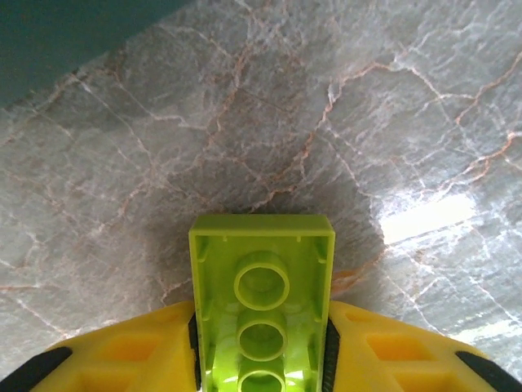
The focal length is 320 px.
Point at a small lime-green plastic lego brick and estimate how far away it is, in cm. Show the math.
Location: (262, 267)
Opposite edges: (196, 303), (328, 303)
Span in the image = 328 - 196 = 132 px
True span ≈ 3.1 cm
Distance = focal length * true span / span in the image = 320 * 3.1 / 132 = 7.5 cm
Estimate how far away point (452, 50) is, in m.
0.069
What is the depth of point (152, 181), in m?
0.081
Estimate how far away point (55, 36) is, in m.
0.069
